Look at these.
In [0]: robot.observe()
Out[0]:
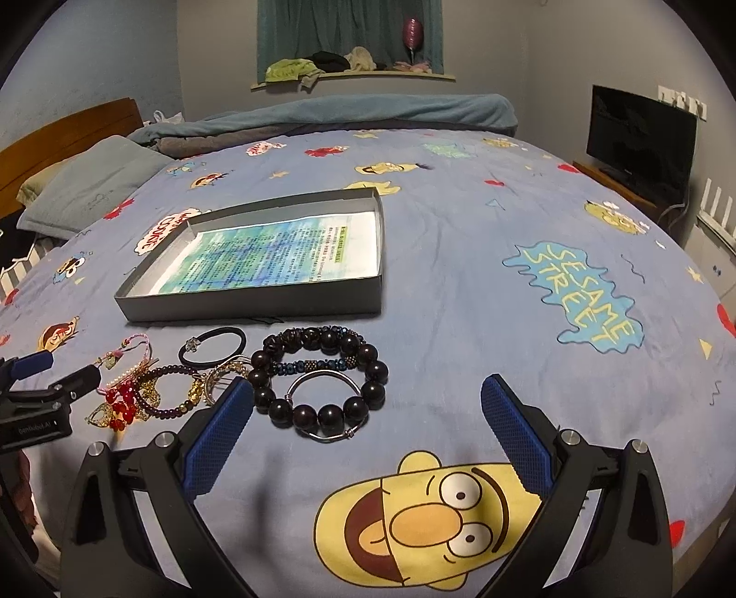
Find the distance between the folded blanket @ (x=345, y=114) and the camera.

97.7 centimeters.

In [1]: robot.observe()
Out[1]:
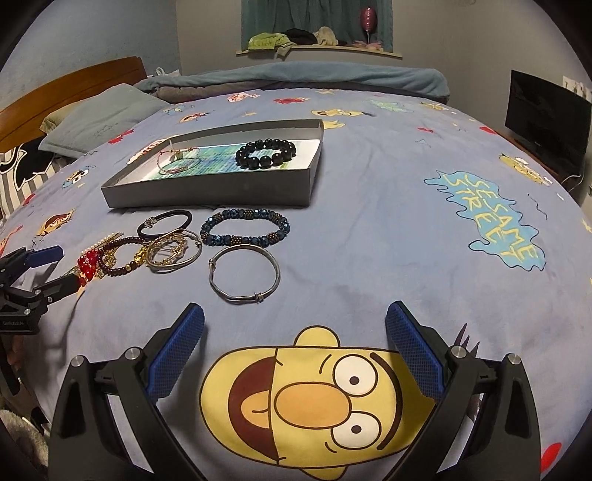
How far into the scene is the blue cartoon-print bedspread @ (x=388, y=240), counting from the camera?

15.9 centimeters.

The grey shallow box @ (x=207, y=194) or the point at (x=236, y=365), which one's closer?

The point at (x=236, y=365).

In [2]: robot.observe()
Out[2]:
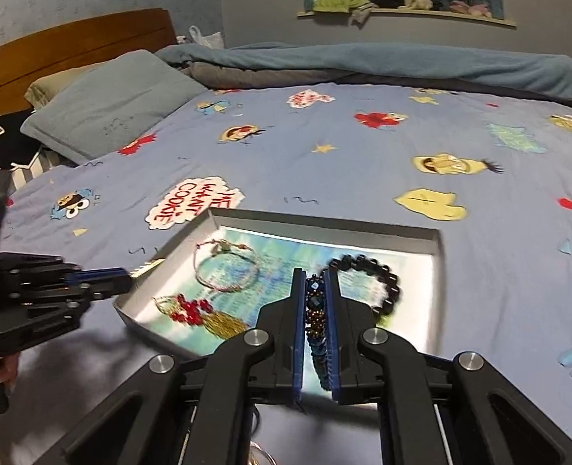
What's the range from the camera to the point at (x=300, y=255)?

34.1 centimeters.

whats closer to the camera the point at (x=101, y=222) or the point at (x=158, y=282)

The point at (x=158, y=282).

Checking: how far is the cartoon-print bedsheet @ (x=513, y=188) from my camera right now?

36.5 centimeters.

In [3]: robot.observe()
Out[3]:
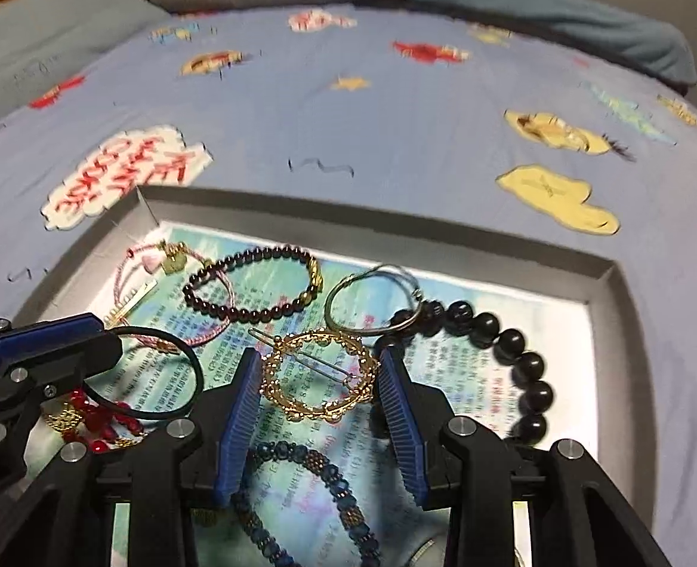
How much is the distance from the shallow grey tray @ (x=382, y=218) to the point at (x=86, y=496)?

16.5 centimeters.

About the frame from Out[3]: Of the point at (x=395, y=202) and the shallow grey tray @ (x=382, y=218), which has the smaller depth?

The shallow grey tray @ (x=382, y=218).

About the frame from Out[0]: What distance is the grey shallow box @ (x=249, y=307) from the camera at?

21.9 centimeters.

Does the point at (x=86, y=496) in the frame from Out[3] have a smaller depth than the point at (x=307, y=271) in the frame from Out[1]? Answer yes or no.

Yes.

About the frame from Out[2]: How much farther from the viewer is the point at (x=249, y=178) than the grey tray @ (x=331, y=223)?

18.7 centimeters.

